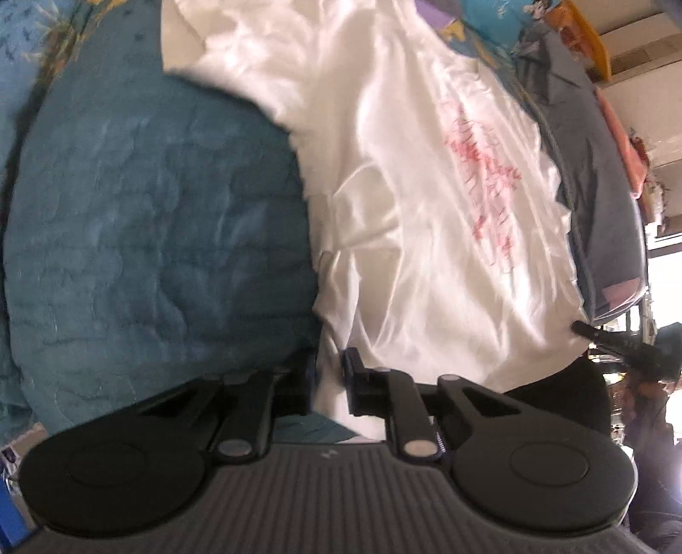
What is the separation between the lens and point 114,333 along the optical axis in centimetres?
13.4

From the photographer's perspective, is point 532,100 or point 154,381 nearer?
point 154,381

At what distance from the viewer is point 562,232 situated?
0.375 metres

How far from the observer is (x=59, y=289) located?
0.409ft

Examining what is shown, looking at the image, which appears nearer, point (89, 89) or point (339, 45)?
point (89, 89)

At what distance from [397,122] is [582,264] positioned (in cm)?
56.1

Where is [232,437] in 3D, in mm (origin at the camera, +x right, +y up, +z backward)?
(-22, -35, -63)

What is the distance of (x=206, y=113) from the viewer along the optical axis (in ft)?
0.550

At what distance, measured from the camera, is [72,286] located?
5.02 inches

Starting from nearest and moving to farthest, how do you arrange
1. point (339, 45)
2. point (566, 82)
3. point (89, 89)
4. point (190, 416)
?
point (190, 416), point (89, 89), point (339, 45), point (566, 82)

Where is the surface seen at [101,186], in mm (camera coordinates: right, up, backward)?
(-124, 51, -137)

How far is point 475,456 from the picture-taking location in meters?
0.054

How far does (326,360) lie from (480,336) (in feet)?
0.547

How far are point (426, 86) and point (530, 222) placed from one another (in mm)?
204

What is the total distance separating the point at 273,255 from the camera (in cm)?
17.8

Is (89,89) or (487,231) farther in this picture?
(487,231)

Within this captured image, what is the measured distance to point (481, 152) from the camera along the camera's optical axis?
305 millimetres

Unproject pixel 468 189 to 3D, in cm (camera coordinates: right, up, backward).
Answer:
(13.1, 8.4, -27.5)

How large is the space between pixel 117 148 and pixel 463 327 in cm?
27.6

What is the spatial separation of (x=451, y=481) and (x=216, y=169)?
0.178 meters

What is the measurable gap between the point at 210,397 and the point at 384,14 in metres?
0.356

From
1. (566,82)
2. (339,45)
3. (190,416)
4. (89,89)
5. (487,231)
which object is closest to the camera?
(190,416)

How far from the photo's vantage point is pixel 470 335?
0.249 metres
